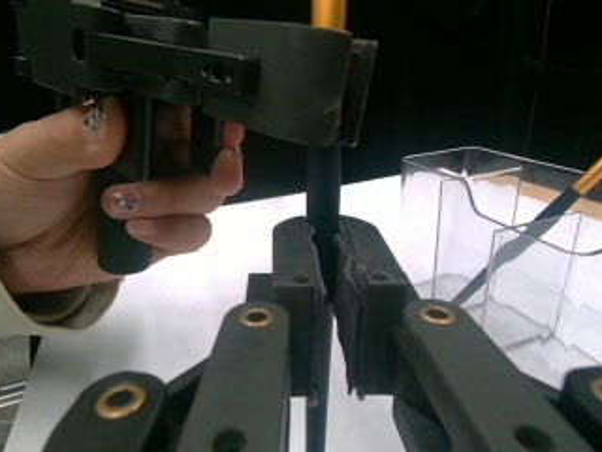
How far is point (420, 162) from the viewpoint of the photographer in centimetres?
26.9

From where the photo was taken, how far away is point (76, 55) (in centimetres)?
11.2

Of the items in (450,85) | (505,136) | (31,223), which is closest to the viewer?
(31,223)

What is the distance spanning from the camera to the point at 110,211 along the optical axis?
15.8 centimetres

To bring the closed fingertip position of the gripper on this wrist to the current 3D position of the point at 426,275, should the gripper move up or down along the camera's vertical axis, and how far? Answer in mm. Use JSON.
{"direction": "down", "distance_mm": 25}

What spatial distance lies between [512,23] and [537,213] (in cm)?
125.0

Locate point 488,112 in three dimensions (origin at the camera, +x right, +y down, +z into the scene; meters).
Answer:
(0.607, -0.370, 1.348)

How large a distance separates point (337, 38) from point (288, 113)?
0.02m

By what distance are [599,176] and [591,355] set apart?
8.8 centimetres

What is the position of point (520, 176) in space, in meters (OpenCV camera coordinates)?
(0.131, -0.030, 0.249)

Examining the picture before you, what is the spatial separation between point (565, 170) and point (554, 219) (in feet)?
0.11

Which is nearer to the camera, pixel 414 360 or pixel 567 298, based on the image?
pixel 414 360

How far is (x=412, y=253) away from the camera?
10.76 inches

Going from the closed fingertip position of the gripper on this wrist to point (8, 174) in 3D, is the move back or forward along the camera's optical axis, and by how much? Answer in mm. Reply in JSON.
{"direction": "forward", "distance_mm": 36}

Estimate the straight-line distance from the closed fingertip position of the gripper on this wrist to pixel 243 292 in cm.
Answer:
20.9

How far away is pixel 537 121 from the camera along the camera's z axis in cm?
136.7

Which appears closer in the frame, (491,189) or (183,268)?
(491,189)

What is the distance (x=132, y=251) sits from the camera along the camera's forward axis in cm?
18.3

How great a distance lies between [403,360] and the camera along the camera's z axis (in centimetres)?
7.1

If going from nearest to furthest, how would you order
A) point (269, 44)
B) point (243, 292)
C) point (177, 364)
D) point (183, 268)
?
1. point (269, 44)
2. point (177, 364)
3. point (243, 292)
4. point (183, 268)

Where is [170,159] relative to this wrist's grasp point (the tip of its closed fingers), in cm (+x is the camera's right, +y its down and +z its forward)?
(-6.2, -3.6, 6.5)

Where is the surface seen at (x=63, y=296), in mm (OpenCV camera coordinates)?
(-136, 40, 227)

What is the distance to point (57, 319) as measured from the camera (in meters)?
0.22

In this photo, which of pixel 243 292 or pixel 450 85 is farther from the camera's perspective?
pixel 450 85

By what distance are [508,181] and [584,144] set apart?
1380 mm

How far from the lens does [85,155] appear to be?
13.1 cm

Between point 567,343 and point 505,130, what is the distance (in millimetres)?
1315
